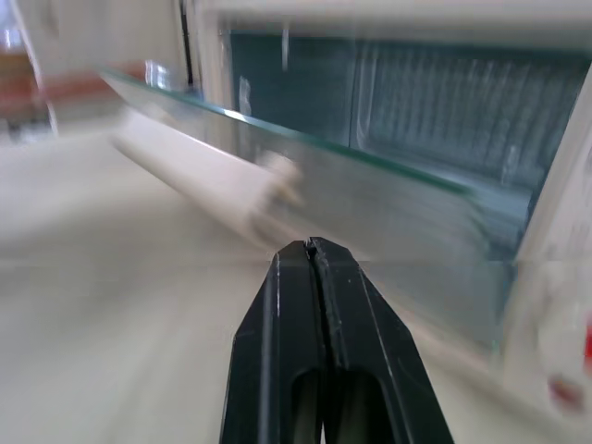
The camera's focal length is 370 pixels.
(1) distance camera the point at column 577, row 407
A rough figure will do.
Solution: It's roughly 17 centimeters from the lens.
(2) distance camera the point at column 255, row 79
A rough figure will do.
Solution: It's roughly 33 centimeters from the lens.
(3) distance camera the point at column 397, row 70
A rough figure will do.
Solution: It's roughly 37 centimeters from the lens.
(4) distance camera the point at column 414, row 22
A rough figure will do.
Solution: It's roughly 17 centimeters from the lens.
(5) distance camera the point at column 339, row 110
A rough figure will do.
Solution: It's roughly 41 centimeters from the lens.
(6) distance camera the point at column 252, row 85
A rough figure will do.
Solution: It's roughly 34 centimeters from the lens.
